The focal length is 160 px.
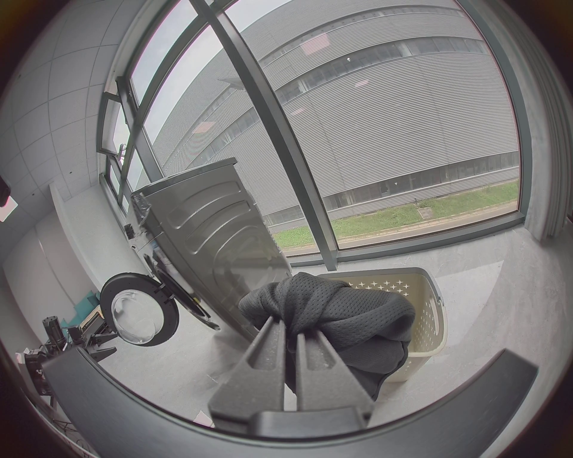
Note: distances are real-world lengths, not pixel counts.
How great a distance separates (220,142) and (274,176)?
479 millimetres

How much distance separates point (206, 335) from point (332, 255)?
3.406 ft

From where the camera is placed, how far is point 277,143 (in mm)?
704

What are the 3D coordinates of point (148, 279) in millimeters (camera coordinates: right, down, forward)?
(-690, 256, 588)

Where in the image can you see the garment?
(335, 309)

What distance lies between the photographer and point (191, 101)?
0.850 m

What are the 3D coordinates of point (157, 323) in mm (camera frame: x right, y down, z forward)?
(-684, 507, 585)

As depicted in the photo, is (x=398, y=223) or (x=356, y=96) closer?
(x=356, y=96)

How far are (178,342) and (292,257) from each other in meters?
1.177

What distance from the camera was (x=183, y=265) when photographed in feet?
1.160

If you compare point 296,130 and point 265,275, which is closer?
point 265,275

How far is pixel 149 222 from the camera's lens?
29.8 cm

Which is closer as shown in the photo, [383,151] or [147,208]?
[147,208]

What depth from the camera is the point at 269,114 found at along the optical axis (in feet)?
2.092

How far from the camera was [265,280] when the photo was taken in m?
0.593

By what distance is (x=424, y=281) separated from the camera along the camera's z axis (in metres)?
0.317

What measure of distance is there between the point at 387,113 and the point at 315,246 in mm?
938

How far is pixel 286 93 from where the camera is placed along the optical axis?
691 mm
